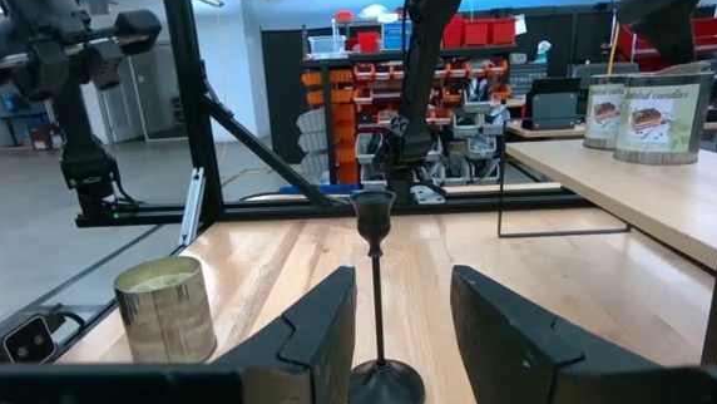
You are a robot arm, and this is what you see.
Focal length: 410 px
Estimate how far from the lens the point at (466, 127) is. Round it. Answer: Approx. 229 centimeters
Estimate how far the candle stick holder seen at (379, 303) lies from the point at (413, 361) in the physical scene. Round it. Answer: Approx. 10 centimeters
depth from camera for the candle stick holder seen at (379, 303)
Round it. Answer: Approx. 30 centimeters
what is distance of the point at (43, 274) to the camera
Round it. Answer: Approx. 251 centimeters
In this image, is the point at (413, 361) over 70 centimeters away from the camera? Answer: No
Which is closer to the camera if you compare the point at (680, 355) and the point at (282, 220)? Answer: The point at (680, 355)
